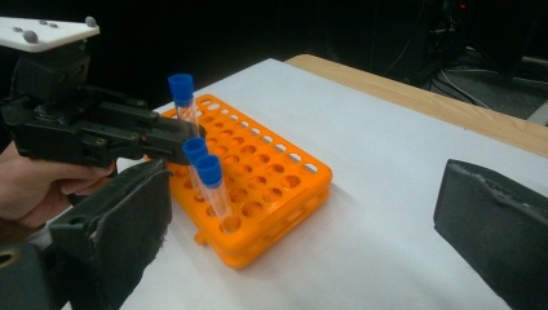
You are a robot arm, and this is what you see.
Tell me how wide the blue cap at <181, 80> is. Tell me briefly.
The span of the blue cap at <181, 80> from edge to edge is 1.5 cm.
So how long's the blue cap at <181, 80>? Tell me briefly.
End to end, the blue cap at <181, 80> spans about 2.1 cm.
